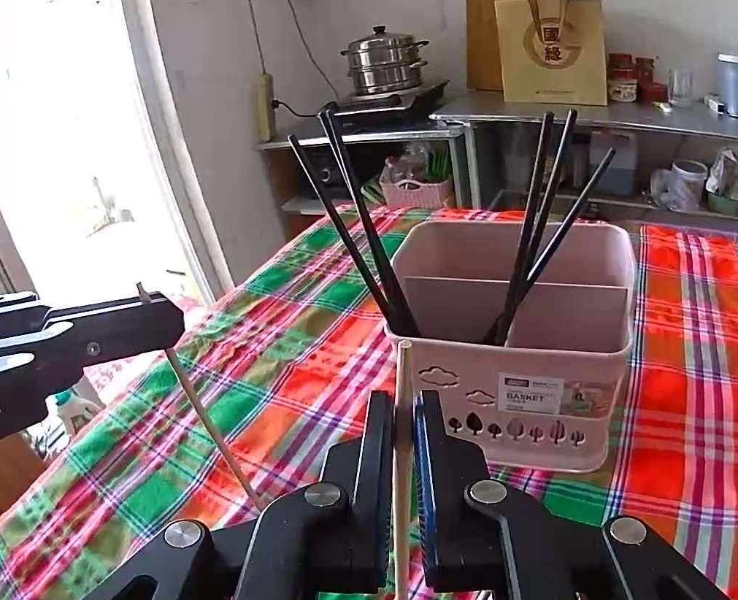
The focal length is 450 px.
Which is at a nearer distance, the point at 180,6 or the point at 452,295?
the point at 452,295

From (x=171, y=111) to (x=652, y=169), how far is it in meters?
1.552

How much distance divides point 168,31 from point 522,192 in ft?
4.165

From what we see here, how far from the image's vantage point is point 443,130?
3.695 ft

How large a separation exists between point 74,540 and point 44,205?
326.8 centimetres

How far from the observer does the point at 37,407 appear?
0.097m

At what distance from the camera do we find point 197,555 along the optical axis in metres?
0.064

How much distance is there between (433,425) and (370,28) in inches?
69.43

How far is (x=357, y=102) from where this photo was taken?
50.74 inches

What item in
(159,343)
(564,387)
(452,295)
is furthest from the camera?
(452,295)

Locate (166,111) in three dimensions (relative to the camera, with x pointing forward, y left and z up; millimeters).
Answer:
(1197, 630, 573)

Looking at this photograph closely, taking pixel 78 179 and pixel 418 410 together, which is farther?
pixel 78 179

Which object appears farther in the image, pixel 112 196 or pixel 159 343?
pixel 112 196

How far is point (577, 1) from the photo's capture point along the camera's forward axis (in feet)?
3.003

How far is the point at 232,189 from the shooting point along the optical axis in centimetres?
142.6

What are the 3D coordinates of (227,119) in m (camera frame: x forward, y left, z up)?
(1.332, 0.468, 0.583)

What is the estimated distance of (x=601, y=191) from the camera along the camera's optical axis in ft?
4.295

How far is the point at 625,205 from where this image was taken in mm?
1250

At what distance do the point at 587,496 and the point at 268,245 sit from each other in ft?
4.895

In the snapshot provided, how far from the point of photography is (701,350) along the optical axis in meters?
0.319

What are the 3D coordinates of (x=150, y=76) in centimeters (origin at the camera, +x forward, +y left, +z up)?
(113.3, 67.7, 67.3)

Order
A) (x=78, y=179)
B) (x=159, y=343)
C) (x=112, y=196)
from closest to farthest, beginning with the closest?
(x=159, y=343), (x=78, y=179), (x=112, y=196)

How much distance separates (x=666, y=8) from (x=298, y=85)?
1.335 meters
